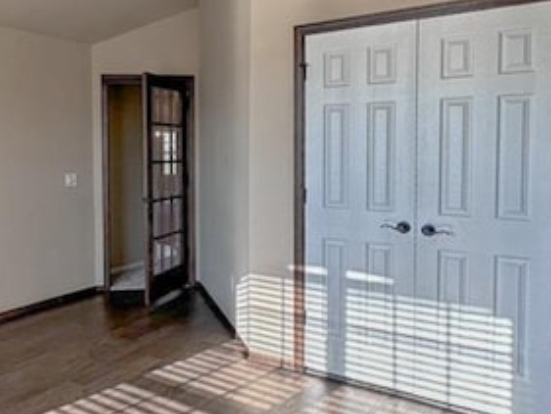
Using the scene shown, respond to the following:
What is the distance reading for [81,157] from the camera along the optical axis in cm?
544

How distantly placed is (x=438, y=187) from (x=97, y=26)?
349 centimetres

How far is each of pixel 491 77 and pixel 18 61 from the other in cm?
363

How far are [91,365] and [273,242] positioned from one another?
145 centimetres

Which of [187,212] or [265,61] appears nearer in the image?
[265,61]

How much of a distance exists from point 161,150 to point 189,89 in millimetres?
709

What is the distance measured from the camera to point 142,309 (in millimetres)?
5121

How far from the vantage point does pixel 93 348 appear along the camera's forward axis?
4046mm

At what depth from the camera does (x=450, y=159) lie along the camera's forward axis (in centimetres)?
323

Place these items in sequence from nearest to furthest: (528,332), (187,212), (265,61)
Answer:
1. (528,332)
2. (265,61)
3. (187,212)

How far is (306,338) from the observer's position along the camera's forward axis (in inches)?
146

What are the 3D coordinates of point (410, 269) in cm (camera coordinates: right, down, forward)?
(70, 34, 336)

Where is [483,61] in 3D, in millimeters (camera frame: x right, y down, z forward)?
(988, -713, 3125)

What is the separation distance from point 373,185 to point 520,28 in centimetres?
102

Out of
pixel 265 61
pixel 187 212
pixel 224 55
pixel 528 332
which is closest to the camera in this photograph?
pixel 528 332

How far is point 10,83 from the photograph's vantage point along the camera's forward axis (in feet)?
15.2

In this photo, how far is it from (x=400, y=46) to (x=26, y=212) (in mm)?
3325

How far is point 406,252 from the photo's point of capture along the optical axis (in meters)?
3.37

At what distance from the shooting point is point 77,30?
5094mm

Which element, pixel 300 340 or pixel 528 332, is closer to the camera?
pixel 528 332

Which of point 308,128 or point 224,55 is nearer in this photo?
point 308,128

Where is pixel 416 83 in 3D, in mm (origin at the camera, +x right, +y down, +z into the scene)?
(714, -651, 3283)

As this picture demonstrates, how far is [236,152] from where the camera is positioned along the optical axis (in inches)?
164
